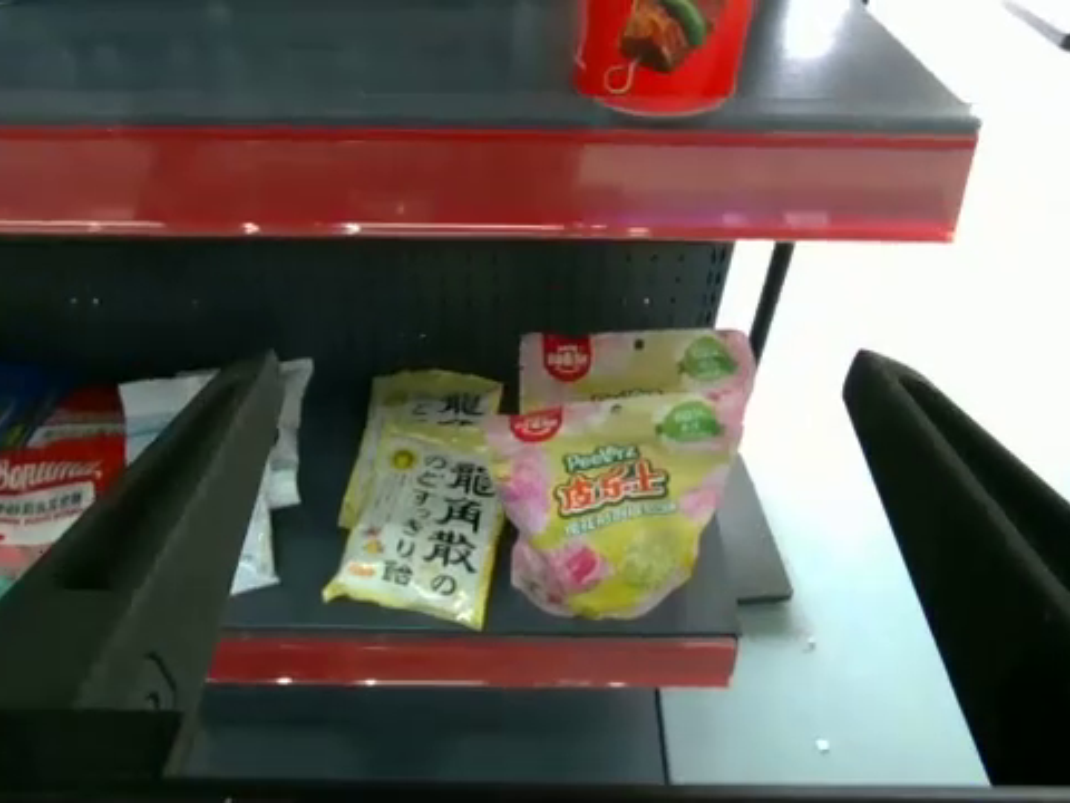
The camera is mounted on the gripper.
Of the yellow-and-white pouch located at (429, 525) and the pink-and-green bag located at (629, 482), the one nearer the lens is the pink-and-green bag.
The real-world width of the yellow-and-white pouch located at (429, 525) is close to 11.8 cm.
